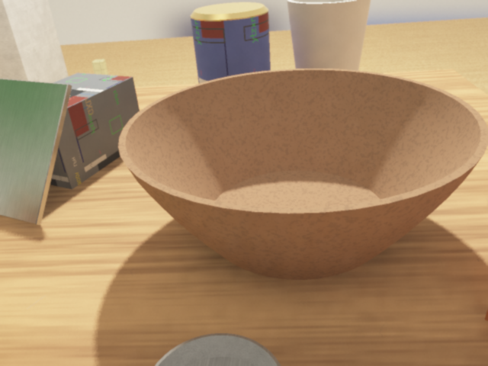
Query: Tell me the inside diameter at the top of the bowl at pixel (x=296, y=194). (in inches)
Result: 7.8
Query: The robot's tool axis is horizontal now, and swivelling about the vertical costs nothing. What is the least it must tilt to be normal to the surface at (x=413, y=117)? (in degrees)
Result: 28
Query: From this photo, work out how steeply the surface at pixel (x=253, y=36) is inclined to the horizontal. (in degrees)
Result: 90
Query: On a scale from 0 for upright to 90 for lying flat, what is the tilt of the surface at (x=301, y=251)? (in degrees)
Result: 30
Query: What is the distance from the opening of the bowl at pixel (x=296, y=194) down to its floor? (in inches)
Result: 2.7
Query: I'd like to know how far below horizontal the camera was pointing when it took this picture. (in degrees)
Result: 30
